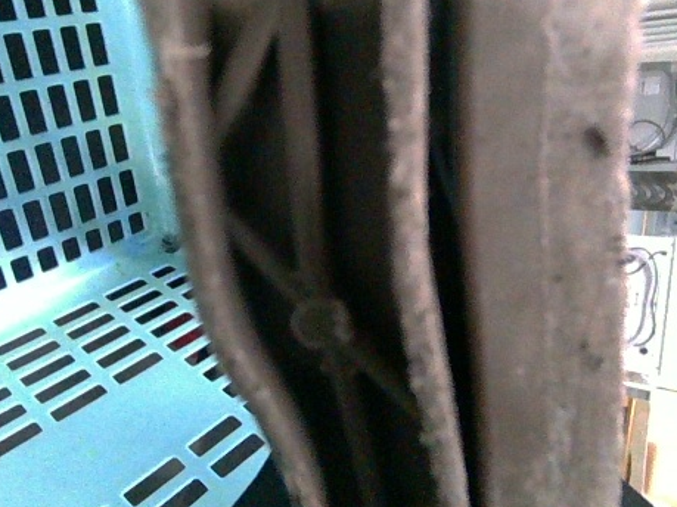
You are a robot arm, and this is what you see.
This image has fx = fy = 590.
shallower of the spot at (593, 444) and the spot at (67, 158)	the spot at (593, 444)
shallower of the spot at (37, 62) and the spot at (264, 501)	the spot at (264, 501)
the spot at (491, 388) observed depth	5.5 centimeters
